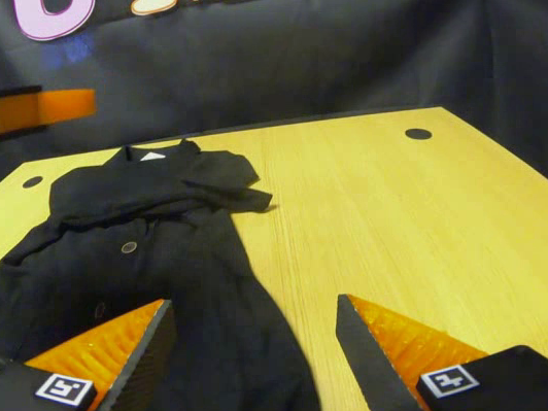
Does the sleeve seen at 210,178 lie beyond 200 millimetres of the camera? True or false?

True

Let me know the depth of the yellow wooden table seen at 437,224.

360 millimetres

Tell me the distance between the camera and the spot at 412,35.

739 millimetres

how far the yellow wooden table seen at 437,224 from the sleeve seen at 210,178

290 millimetres

